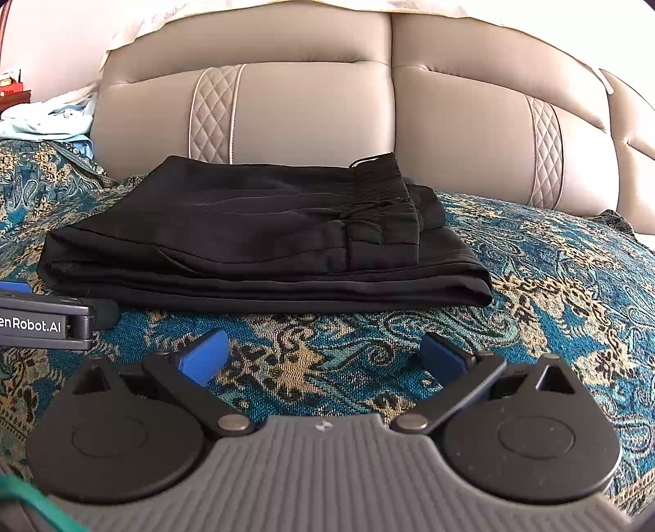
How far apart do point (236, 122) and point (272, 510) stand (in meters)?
0.540

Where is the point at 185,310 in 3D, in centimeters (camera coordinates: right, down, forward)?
(-7.9, 2.9, 16.0)

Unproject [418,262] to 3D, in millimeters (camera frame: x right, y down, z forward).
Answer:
(57, 2, 178)

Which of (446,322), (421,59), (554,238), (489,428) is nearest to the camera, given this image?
(489,428)

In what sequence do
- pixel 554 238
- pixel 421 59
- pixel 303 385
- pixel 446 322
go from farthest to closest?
pixel 421 59 > pixel 554 238 > pixel 446 322 > pixel 303 385

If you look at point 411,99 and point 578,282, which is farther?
point 411,99

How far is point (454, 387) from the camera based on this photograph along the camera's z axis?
0.223 ft

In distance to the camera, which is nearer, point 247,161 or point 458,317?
point 458,317

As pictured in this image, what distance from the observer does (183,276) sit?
165mm

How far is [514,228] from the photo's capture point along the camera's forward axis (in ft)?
0.923

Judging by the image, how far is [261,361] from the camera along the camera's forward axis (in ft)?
0.460

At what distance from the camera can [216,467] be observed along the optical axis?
42 mm

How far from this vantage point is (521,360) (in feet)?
0.448

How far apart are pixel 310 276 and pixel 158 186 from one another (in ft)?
0.769

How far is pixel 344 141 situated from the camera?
49.5 centimetres

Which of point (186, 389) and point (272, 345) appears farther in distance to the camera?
point (272, 345)

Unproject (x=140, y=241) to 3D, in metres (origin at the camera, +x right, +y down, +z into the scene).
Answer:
(-0.112, -0.011, 0.163)

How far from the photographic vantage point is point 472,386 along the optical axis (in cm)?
6.8

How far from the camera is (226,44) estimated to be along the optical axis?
1.559 feet

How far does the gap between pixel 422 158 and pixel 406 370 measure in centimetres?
46.1

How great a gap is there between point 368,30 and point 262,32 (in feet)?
0.694

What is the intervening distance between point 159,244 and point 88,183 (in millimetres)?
502

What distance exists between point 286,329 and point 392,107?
0.491 metres
